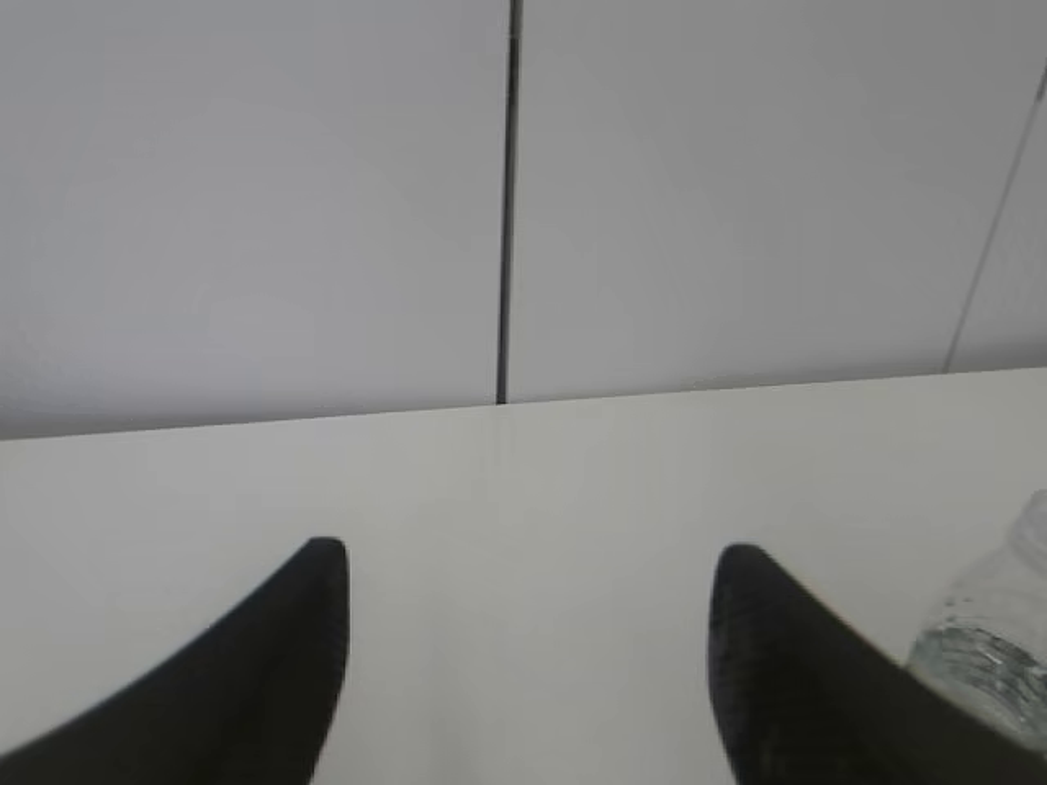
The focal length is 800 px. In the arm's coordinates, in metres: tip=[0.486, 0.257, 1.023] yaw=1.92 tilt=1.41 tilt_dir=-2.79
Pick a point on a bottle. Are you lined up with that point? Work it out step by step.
Bottle: pixel (979, 650)
Going straight down, the gripper lands: below the picture
Gap right in the picture: about 0.167 m
Gap up in the picture: about 0.125 m
Picture right, in the arm's axes = (cos(yaw), sin(yaw)) = (cos(1.92), sin(1.92)) = (-0.342, 0.940)
Picture up, in the arm's axes = (-sin(yaw), cos(yaw)) = (-0.940, -0.342)
Move = gap right * picture right + gap up * picture up = 0.167 * (-0.342, 0.940) + 0.125 * (-0.940, -0.342) = (-0.175, 0.114) m
New position = tip + move = (0.486, 0.257) + (-0.175, 0.114) = (0.311, 0.371) m
Distance to move = sqrt((-0.175)^2 + 0.114^2) = 0.209 m
Lined up (within 0.02 m)? 0.209 >= 0.02, so no
